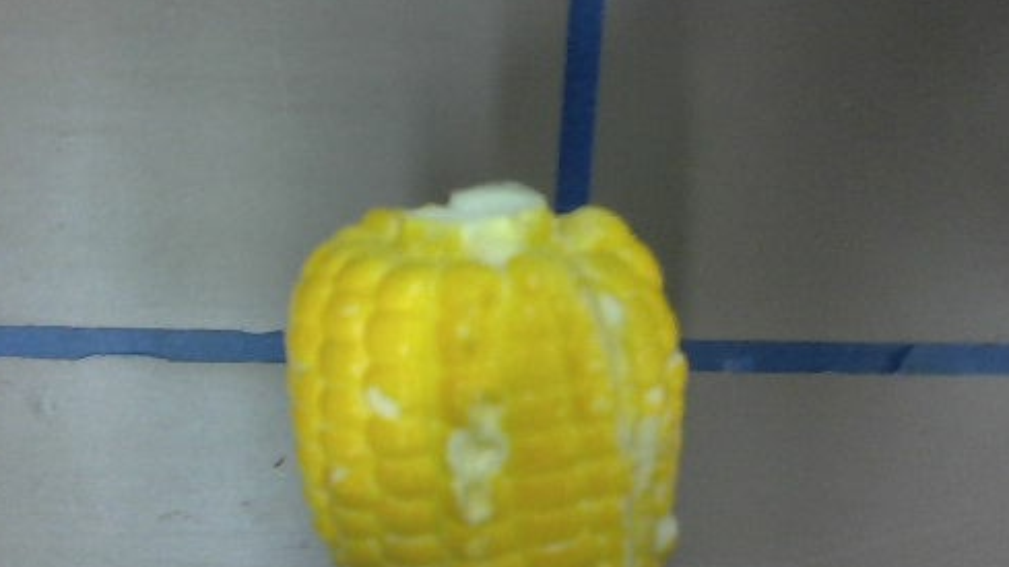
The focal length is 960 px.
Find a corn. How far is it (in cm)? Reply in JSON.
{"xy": [487, 368], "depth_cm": 10.6}
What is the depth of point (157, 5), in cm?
26.5
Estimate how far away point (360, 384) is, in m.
0.11
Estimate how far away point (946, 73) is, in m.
0.27
